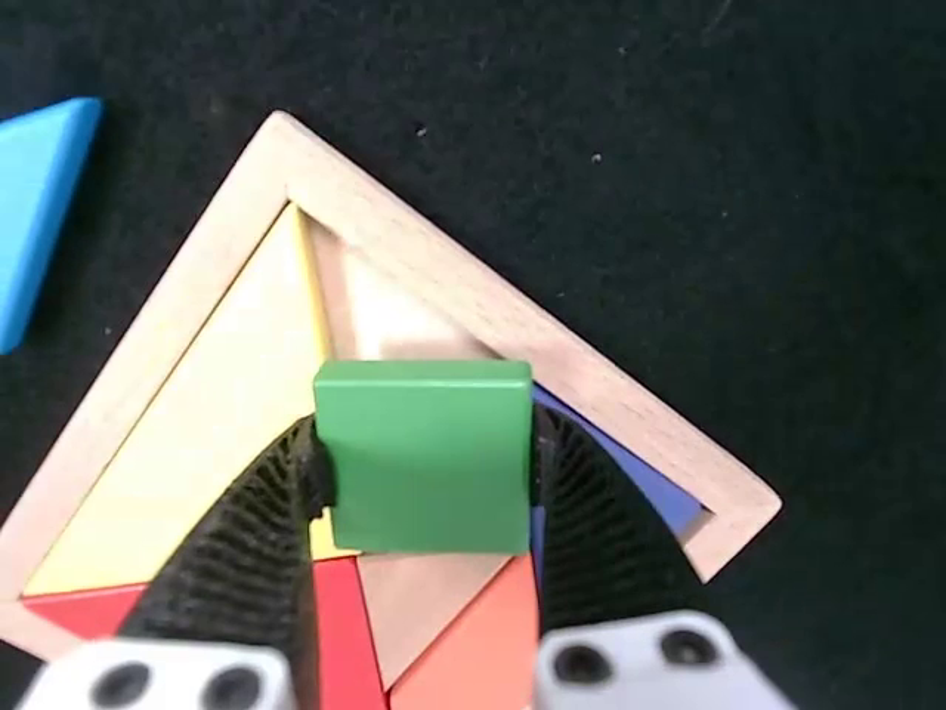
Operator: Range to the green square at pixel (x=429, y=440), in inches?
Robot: approx. 4.7 inches
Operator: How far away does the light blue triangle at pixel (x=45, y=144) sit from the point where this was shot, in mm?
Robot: approx. 114 millimetres
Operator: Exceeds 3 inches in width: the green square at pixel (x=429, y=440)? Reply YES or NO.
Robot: NO
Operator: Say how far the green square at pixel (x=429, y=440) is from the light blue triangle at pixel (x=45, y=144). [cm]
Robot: approx. 8.3 centimetres
